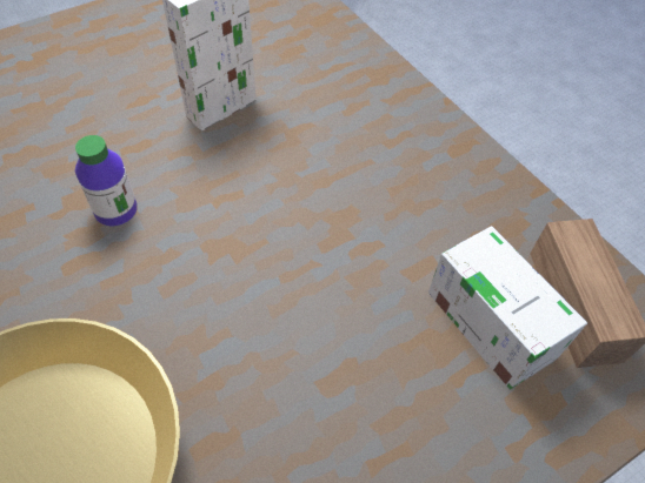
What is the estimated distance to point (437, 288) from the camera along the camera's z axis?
1.989 feet

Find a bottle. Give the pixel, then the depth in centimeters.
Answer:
(104, 181), 60.8 centimeters

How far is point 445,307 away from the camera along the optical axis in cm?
60.8

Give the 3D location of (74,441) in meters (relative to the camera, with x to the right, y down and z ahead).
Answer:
(-0.221, 0.179, 0.522)

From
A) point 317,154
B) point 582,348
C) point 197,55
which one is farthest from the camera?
point 317,154

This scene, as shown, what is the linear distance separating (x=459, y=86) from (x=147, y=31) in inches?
56.07

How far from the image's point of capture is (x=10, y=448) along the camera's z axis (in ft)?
1.692

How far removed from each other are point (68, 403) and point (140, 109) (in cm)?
40.2

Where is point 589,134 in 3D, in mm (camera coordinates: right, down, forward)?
(865, -348, 1953)

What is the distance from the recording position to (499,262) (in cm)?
56.3

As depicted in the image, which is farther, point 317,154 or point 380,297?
point 317,154

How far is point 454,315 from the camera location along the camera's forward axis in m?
0.599

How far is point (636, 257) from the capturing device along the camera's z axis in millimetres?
1674

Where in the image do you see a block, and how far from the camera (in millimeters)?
(590, 292), 569 millimeters

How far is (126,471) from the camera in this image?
1.668 feet

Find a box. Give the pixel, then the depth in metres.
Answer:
[504, 307], 0.536 metres

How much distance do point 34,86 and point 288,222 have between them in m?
0.421

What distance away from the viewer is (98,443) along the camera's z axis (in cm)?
52.1

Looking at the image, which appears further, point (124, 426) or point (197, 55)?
point (197, 55)

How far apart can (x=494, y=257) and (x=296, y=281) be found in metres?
0.204
